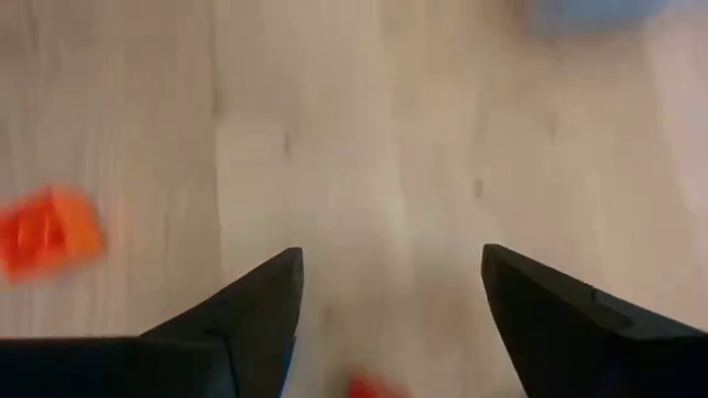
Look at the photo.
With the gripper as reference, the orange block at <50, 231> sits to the left.
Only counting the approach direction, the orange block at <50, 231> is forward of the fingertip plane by 5 cm.
